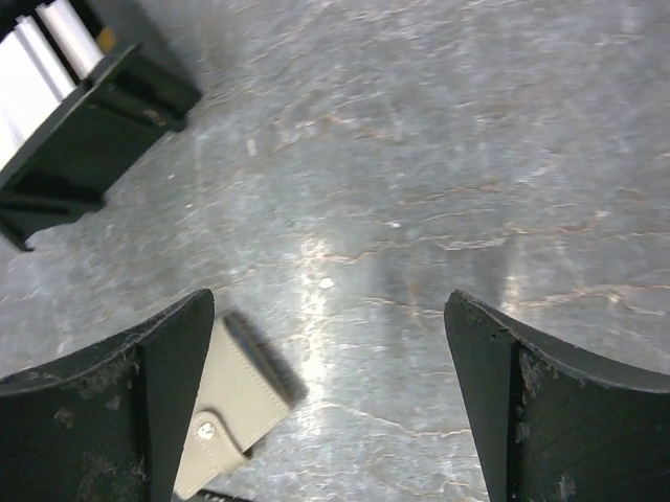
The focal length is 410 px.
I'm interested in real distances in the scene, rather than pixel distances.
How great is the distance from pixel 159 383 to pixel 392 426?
17.8cm

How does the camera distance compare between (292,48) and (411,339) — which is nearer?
(411,339)

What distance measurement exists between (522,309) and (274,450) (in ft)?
0.589

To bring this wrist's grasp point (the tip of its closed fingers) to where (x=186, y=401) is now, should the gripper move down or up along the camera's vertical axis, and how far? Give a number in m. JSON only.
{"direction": "down", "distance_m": 0.027}

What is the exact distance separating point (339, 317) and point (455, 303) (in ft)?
0.409

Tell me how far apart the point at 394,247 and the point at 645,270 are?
0.429 ft

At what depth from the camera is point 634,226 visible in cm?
21.1

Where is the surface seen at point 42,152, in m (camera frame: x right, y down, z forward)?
(-0.164, -0.057, 0.229)

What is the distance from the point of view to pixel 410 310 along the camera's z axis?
24.4cm

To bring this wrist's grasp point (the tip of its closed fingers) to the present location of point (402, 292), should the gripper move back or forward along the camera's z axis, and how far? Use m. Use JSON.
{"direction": "forward", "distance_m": 0.096}

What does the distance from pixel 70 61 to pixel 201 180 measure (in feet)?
0.344

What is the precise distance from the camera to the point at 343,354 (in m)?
0.255

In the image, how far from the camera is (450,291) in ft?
0.779

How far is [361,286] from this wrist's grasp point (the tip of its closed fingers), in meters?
0.104

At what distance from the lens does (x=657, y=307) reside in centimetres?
20.8

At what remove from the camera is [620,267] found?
0.213 metres

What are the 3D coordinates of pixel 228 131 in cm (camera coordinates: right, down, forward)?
(-7.1, -8.2, 27.7)

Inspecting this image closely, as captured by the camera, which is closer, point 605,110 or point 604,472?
point 604,472

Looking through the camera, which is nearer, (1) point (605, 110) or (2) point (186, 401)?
(2) point (186, 401)

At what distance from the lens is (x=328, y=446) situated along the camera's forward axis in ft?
0.848

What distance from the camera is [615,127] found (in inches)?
8.41

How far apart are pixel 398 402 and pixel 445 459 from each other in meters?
0.042

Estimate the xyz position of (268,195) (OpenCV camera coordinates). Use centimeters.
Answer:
(-4.2, -3.8, 26.9)

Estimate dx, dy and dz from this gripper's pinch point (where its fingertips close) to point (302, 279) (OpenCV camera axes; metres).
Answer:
(-0.018, 0.000, 0.114)

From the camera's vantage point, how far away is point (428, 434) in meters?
0.241

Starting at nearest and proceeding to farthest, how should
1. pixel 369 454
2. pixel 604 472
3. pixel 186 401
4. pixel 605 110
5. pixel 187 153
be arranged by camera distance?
pixel 604 472 → pixel 186 401 → pixel 605 110 → pixel 369 454 → pixel 187 153

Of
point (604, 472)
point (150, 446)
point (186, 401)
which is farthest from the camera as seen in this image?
point (186, 401)
